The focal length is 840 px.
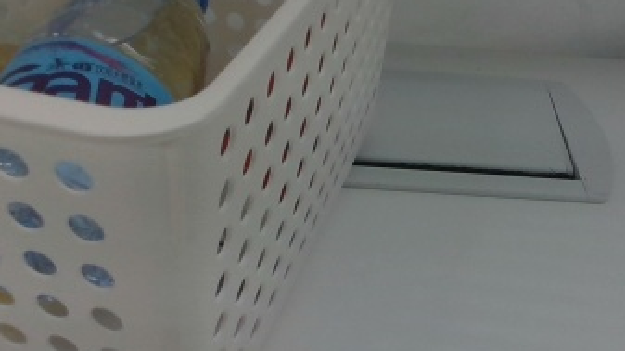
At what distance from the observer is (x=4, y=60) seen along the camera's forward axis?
0.379m

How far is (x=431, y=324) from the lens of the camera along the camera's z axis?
0.330 meters

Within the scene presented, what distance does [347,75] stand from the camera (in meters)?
0.327

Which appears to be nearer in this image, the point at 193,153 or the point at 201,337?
the point at 193,153

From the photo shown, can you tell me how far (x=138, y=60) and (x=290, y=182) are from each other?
0.228 ft

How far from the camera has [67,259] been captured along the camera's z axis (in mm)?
207

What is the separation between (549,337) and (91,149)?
0.687 feet

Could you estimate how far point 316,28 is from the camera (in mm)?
256

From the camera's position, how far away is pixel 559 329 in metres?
0.326

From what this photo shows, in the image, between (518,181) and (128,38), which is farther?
(518,181)

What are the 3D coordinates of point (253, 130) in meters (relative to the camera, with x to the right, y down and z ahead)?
(-0.015, -0.011, 0.217)

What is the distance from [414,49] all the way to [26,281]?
1.192 feet

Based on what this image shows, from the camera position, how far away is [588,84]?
18.61 inches

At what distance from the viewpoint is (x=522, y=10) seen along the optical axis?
51.8 centimetres

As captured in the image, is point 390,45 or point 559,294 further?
point 390,45

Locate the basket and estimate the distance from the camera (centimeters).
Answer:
(271, 149), 24.1 centimeters

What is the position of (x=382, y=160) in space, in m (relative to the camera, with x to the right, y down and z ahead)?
(0.035, -0.007, 0.420)
